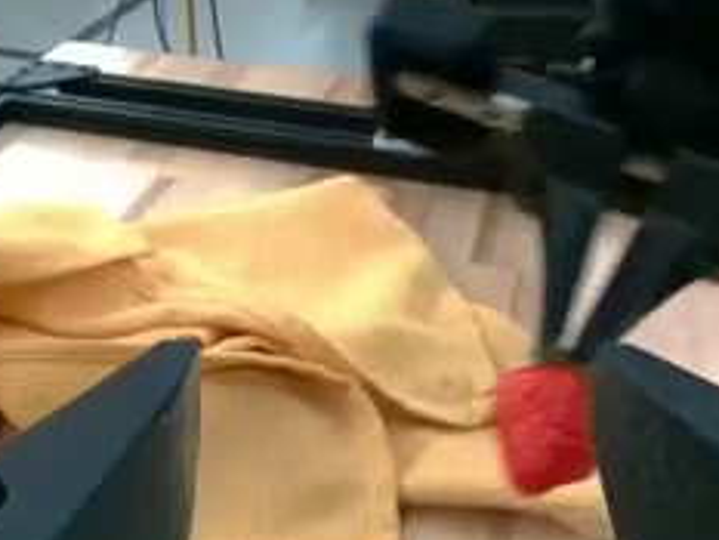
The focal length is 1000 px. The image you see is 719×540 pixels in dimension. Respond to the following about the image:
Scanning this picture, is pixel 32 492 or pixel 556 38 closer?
pixel 32 492

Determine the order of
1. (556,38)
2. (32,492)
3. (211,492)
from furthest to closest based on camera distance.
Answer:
(556,38) > (211,492) > (32,492)

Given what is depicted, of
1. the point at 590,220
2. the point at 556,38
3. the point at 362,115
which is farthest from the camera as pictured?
the point at 362,115

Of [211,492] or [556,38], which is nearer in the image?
[211,492]

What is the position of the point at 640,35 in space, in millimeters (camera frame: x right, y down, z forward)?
(82, -69, 293)

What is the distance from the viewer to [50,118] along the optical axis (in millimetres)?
725

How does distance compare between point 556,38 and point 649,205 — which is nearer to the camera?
point 649,205

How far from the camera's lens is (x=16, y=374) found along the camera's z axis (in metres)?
0.43

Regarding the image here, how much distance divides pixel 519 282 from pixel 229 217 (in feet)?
0.57

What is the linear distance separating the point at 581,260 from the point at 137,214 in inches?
15.19

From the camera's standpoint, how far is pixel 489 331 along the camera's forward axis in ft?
1.71

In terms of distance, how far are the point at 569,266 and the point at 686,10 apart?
7.8cm

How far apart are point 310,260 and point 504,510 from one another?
0.603 ft

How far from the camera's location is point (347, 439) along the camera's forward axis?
0.43 meters

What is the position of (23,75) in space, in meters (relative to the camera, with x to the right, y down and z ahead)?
(-0.264, -0.152, 0.762)

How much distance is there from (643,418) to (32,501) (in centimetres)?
5.6

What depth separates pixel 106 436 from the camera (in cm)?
8.0

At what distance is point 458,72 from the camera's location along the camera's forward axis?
0.31 m

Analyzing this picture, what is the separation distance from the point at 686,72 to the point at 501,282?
302mm

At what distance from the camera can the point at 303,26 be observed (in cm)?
321.6

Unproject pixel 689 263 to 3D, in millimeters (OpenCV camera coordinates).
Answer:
(96, -2, 297)

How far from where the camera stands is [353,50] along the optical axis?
304.2cm

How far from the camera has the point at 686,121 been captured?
29.6 centimetres
